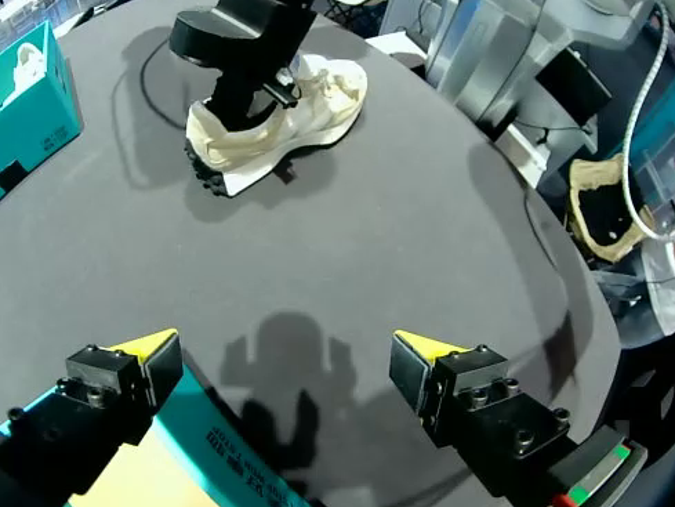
Input: Report the depth value at point (79, 397).
A: 20 mm
B: 47 mm
C: 31 mm
Output: B
Input: Estimate the distance between the camera and point (211, 354).
A: 271 mm
B: 499 mm
C: 80 mm
D: 147 mm
Output: A
Input: Is the distance from the camera to point (151, 307) smaller than the distance from the camera to point (290, 185)?
A: Yes
B: No
Output: A
Input: Length of the straight line joining point (79, 397) and point (285, 156)?
A: 367 mm
B: 554 mm
Output: A
